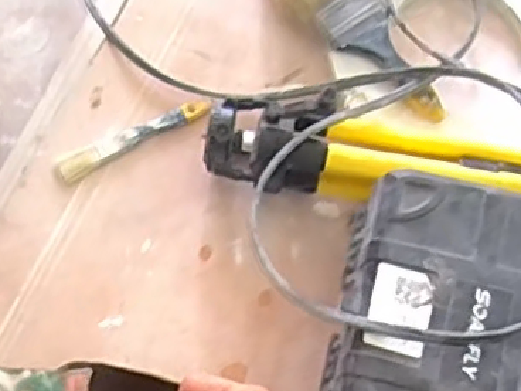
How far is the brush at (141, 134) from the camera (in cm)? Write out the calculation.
Edges: (57, 178), (207, 100)
True size across the line of sight: about 17.8 cm
Size in pixels = sqrt((207 - 57)^2 + (178 - 100)^2) = 169 px
Focal length: about 790 px
Depth = focal length * true size / size in pixels = 790 * 17.8 / 169 = 83.2 cm
